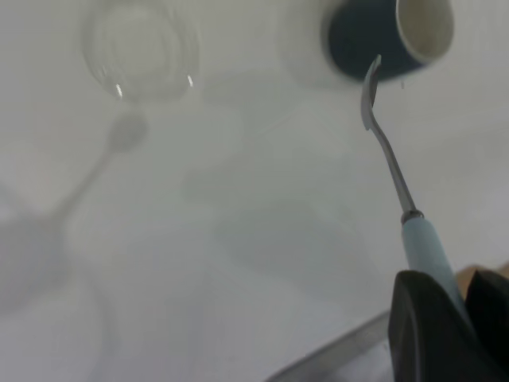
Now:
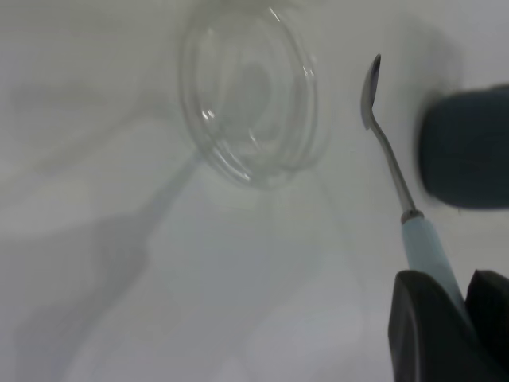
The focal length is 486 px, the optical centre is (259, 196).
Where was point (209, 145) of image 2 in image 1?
[117, 92]
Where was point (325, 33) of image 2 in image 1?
out of view
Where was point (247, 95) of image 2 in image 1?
[138, 55]
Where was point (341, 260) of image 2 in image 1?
[253, 144]
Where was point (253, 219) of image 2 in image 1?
[164, 129]
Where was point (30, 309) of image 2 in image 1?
[32, 194]
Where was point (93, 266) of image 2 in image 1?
[60, 170]
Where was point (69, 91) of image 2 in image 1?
[21, 86]
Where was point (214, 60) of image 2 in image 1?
[106, 41]
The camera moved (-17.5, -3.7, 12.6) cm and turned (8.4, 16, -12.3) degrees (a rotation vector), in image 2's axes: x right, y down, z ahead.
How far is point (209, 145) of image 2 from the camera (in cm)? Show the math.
In image 1: (117, 92)
Lens distortion: small
Without the rotation = (117, 92) rotated by (-8.4, -16, 12.3) degrees = (-19, 111)
Parallax in x = -19 - 209 = -228 px
Pixels from centre = -19 - 259 = -278 px
Depth = (focal length · move right - pixels from centre · move ahead) / parallax = (486 · (-17.5) - (-278) · 12.6) / (-228) = (-8505 - (-3502.8)) / (-228) = -5002.2 / (-228) = 21.9 cm
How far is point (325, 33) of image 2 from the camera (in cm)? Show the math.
In image 1: out of view, so can't triangulate
Depth ≈ 28.2 cm
